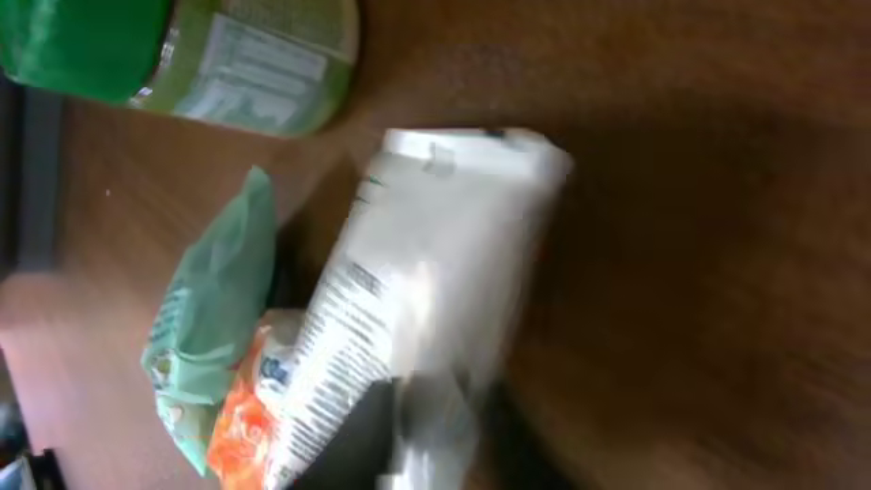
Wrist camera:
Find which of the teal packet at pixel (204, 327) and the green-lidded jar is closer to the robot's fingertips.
The teal packet.

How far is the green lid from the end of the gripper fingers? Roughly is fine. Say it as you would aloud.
Four inches.

